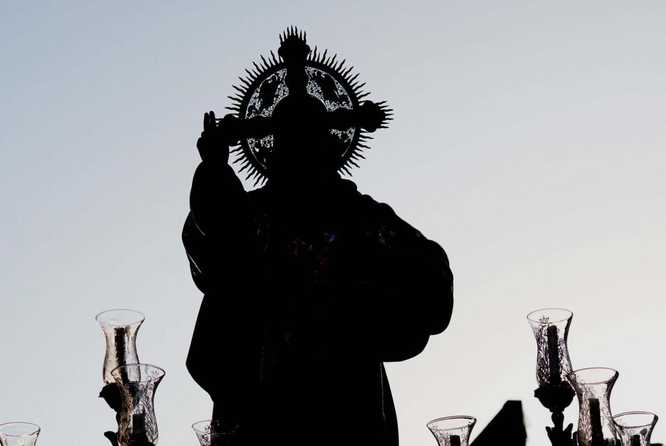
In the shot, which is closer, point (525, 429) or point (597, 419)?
point (597, 419)

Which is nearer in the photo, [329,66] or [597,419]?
[597,419]

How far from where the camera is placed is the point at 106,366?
10.4 metres

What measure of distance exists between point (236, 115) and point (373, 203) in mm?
937

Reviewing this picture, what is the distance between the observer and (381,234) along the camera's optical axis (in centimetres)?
1127

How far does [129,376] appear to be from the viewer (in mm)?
9727

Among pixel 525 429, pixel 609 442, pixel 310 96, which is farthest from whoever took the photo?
pixel 525 429

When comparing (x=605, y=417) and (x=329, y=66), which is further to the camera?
(x=329, y=66)

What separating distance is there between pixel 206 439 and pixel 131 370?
0.49 m

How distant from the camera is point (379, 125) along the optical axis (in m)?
11.6

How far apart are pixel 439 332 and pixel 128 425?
221 centimetres

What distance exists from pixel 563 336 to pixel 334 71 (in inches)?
90.2

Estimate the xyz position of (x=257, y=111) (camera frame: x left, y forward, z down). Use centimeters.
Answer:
(38, 1194, -56)

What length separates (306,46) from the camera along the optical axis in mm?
12045

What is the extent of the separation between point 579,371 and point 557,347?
58 centimetres

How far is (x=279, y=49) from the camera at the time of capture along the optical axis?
1199cm

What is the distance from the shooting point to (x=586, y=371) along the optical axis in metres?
9.90

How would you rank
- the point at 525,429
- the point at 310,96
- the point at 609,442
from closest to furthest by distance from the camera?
the point at 609,442
the point at 310,96
the point at 525,429

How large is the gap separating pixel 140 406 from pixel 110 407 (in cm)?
69

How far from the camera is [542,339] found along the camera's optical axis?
10.6 meters

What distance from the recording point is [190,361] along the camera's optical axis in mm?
11019

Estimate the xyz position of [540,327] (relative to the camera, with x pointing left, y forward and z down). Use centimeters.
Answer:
(-93, 1064, 47)

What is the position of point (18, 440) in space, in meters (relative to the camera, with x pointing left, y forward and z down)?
(1.33, 10.09, 0.92)
